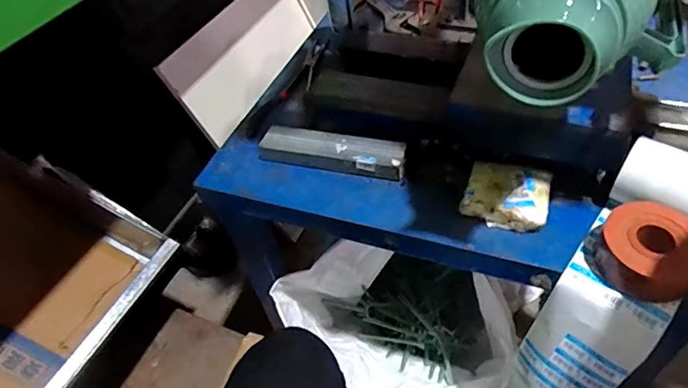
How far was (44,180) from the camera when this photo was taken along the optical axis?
3.104 ft

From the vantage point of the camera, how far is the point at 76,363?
81.1 cm

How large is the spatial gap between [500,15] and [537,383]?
0.455 metres

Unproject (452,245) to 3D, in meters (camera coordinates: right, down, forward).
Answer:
(0.129, 0.060, 0.566)

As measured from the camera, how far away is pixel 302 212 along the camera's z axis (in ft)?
2.070

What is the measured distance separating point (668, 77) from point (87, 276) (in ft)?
3.790

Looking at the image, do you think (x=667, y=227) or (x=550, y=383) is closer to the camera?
(x=667, y=227)

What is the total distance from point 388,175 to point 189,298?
0.948m

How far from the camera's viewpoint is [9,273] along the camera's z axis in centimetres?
102.9

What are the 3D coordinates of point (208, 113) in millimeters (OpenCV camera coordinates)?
(-333, -198, 1211)

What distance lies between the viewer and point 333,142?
66.8 centimetres

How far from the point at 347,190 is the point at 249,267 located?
2.890ft

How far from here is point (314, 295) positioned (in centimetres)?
96.3

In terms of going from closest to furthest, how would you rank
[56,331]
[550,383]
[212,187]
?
[550,383]
[212,187]
[56,331]

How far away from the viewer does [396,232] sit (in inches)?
22.85

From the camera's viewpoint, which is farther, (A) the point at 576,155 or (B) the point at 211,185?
(B) the point at 211,185

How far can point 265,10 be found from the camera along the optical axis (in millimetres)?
1364

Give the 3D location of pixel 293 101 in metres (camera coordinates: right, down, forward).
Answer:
(-0.079, -0.146, 0.767)

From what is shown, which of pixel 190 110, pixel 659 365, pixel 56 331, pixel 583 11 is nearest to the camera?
pixel 583 11

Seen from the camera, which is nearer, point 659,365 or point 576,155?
point 576,155

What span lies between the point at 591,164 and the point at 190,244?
1089 millimetres

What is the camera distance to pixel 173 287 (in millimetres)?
1380

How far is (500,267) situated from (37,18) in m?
0.709
